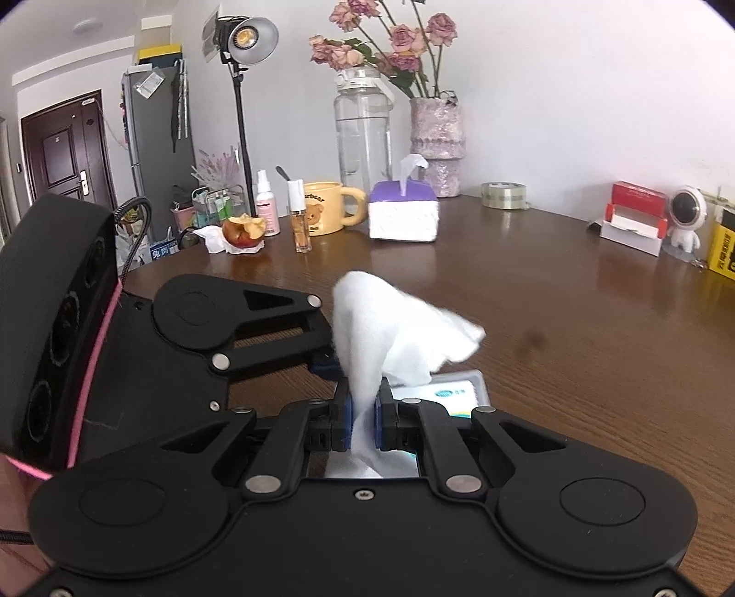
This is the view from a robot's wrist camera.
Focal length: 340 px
- the wooden tabletop at column 574, row 322 vs the spot at column 342, row 90, which is further away
A. the spot at column 342, row 90
B. the wooden tabletop at column 574, row 322
- A. the spot at column 342, row 90
- What distance is the white wipe at column 391, row 331 from the camera at?
A. 0.139 m
B. 0.292 m
- A. 0.139 m
- So how far away from us is the spot at column 373, row 297 in this picture?
A. 0.144 m
B. 0.256 m
- A. 0.144 m
- Camera-to-spot at column 185, row 192 range?
A. 5.119 m
B. 1.131 m
C. 2.406 m
D. 0.532 m
- C. 2.406 m
- In this image, is the spot at column 106, row 102 over 1 m away from the camera?
A. No
B. Yes
- B. Yes
- If you stretched a string from the spot at column 373, row 297 straight to the wooden tabletop at column 574, row 322, how long would it be?
A. 0.365 m
B. 0.256 m
- B. 0.256 m
